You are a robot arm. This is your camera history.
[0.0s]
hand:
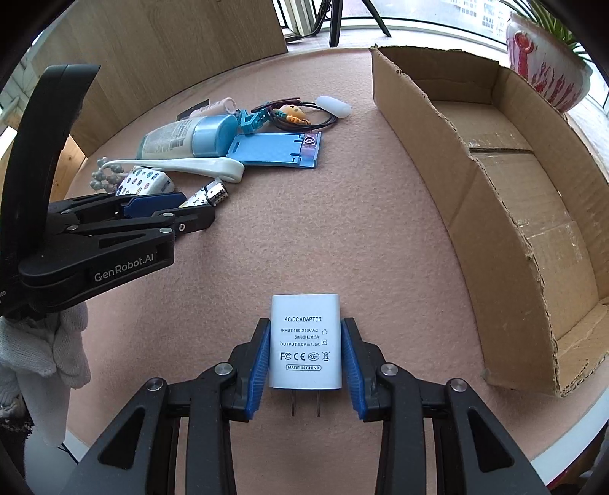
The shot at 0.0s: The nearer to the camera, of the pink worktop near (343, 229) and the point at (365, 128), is the pink worktop near (343, 229).
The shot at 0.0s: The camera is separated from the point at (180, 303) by 6.0 inches.
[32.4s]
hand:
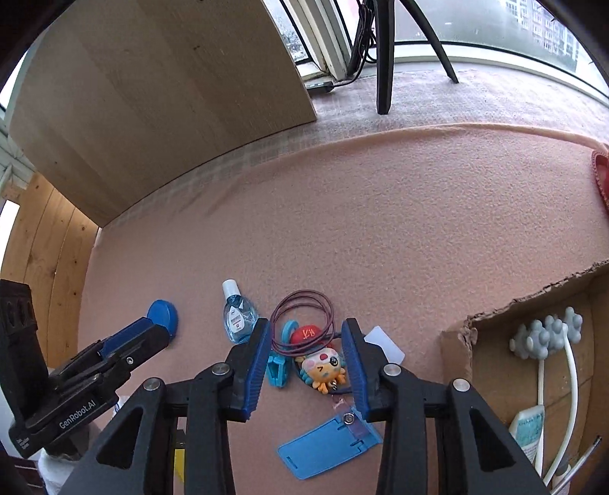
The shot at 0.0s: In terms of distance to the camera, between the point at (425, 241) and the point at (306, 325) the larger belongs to the point at (425, 241).
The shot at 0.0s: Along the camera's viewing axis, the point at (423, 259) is 5.1 inches out.
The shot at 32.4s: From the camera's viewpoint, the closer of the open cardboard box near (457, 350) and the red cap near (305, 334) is the open cardboard box.
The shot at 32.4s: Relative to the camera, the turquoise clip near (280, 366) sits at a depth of 6.2 inches.
